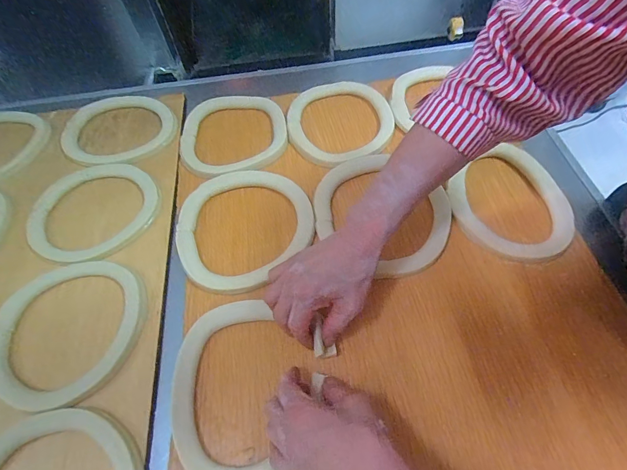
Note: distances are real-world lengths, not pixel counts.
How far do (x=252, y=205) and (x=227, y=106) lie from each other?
217 mm

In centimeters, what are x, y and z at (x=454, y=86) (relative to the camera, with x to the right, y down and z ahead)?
(12.8, -13.5, 31.8)

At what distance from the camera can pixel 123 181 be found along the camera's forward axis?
0.53 m

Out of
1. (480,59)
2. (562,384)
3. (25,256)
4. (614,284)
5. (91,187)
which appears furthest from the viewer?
(91,187)

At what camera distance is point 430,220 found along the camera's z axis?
44.4cm

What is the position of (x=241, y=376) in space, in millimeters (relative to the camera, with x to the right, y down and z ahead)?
(-76, 149, 368)

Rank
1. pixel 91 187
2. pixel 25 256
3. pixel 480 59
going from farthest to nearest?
pixel 91 187 > pixel 25 256 > pixel 480 59

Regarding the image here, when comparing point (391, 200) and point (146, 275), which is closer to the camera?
point (391, 200)

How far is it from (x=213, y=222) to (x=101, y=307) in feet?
0.55

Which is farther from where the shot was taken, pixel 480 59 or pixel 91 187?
pixel 91 187

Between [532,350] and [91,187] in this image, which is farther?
[91,187]

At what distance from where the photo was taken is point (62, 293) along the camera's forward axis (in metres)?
0.43

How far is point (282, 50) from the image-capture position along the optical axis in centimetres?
208.5

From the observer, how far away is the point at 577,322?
1.260 feet

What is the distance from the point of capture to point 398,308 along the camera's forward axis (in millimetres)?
397

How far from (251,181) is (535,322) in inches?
15.51

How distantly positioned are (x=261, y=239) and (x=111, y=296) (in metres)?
0.19

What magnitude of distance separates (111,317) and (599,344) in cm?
54.1

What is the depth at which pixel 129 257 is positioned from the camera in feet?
1.47

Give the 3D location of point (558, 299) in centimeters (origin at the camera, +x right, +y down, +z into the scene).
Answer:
(27.9, 7.3, 39.8)

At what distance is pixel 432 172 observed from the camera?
32.6 cm

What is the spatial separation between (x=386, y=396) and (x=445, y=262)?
0.555 feet

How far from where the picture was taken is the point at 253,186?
1.643ft
